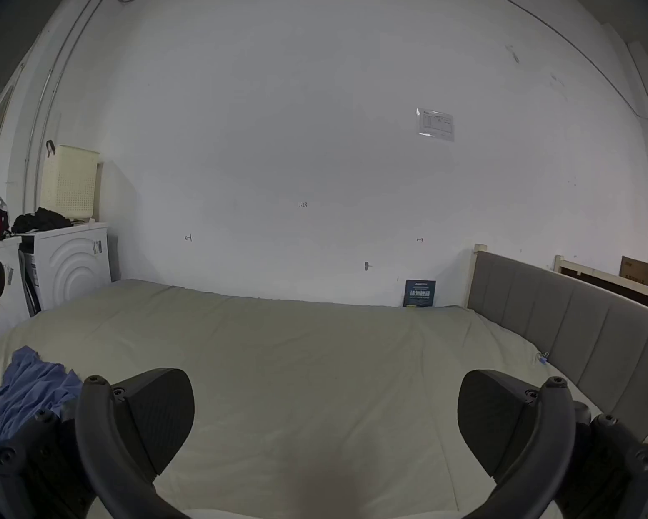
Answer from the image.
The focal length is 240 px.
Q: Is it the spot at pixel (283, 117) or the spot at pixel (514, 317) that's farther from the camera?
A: spot at pixel (283, 117)
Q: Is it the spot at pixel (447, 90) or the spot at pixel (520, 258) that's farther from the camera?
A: spot at pixel (520, 258)
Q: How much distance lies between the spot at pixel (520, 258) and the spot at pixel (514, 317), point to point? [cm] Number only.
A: 70.5
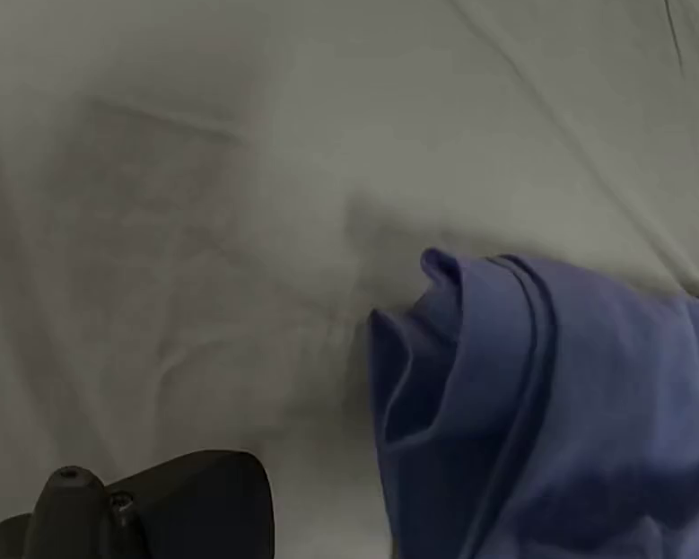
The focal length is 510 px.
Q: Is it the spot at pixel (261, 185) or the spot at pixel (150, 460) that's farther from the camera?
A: spot at pixel (261, 185)
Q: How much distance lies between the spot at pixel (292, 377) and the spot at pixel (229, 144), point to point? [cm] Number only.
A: 5.7
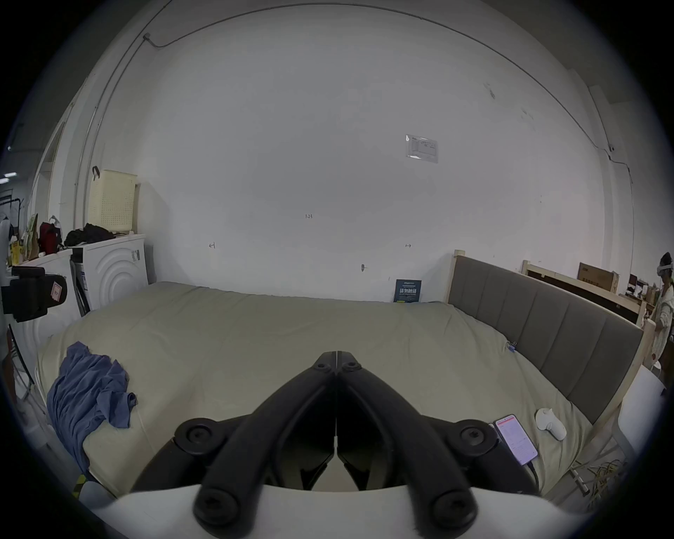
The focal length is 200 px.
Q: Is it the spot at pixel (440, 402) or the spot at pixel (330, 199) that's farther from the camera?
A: spot at pixel (330, 199)
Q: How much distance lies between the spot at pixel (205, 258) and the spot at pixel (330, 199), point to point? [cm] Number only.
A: 93.6
